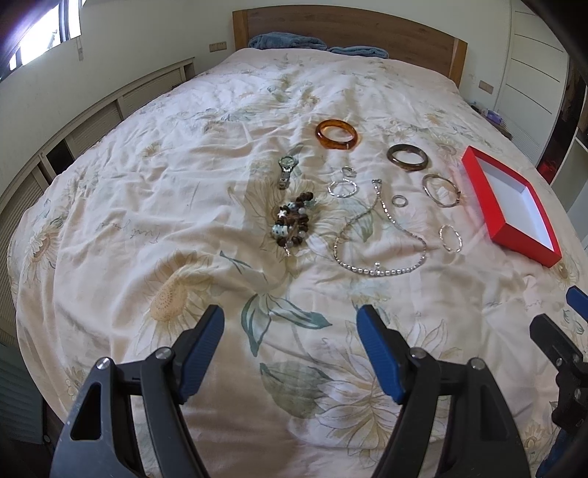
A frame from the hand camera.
i need the depth for point [266, 216]
Give it in centimeters. Roughly is fine.
Answer:
24
When you look at this picture and think about how far things are from the camera, which would you say is nearer, point [293, 279] or point [416, 94]?
Answer:
point [293, 279]
From point [301, 96], how far is point [261, 289]? Give it in centimeters. Roughly is fine.
Answer:
52
Give me the range from the camera to point [261, 289]. Give it in centimeters. Roughly is fine.
Answer:
19
Determine whether point [308, 288] is located at a distance greater than 30 centimetres from the camera. (yes/no)
Answer:
no
I'd like to know how much farther point [301, 96] is than point [279, 182] from where the camera is. Give it in centimeters. Roughly is fine.
Answer:
21
